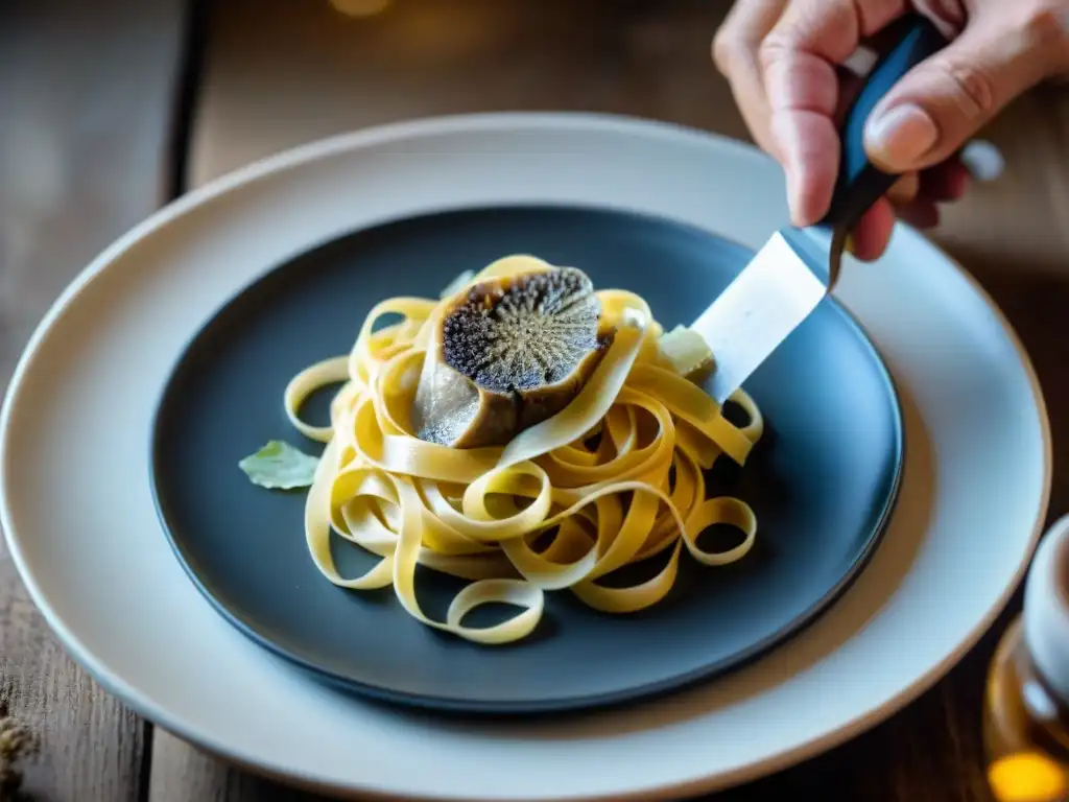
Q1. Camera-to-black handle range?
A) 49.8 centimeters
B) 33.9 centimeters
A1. A) 49.8 centimeters

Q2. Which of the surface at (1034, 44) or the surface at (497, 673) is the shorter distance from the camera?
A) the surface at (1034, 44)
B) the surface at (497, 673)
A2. B) the surface at (497, 673)

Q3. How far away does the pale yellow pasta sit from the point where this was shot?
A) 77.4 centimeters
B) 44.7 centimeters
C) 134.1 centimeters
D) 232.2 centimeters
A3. B) 44.7 centimeters

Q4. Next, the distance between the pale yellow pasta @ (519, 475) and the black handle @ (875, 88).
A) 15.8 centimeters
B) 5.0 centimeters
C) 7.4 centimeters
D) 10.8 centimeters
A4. A) 15.8 centimeters

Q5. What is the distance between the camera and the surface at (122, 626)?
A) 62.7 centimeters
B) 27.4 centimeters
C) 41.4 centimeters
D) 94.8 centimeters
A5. C) 41.4 centimeters

